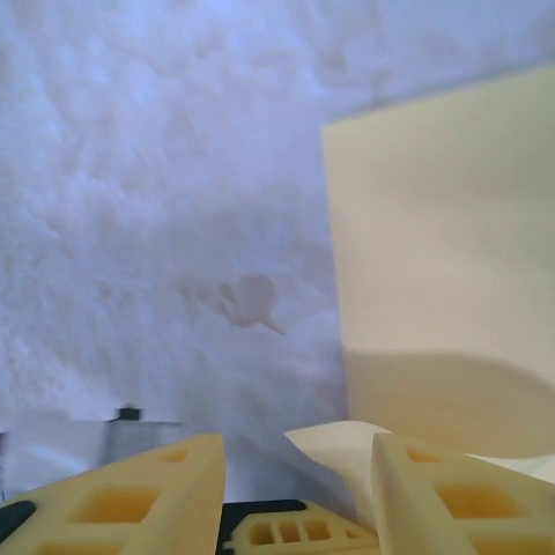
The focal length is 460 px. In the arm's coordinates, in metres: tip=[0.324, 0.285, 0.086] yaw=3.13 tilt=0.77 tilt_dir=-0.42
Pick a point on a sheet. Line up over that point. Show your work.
Sheet: pixel (481, 290)
Going straight down, the gripper lands at: (455, 355)
Gap right in the picture ≈ 0.008 m
Gap up in the picture ≈ 0.023 m
Picture right, in the arm's axes = (cos(yaw), sin(yaw)) = (cos(3.13), sin(3.13)) = (-1.000, 0.012)
Picture up, in the arm's axes = (-sin(yaw), cos(yaw)) = (-0.012, -1.000)
Move = gap right · picture right + gap up · picture up = 0.008 · (-1.000, 0.012) + 0.023 · (-0.012, -1.000) = (-0.008, -0.023) m
Goal = tip + move = (0.324, 0.285) + (-0.008, -0.023) = (0.316, 0.262) m
Length of the move = √((-0.008)² + (-0.023)²) = 0.024 m
Lined up to begin with (within 0.02 m)? 0.024 ≥ 0.02, so no
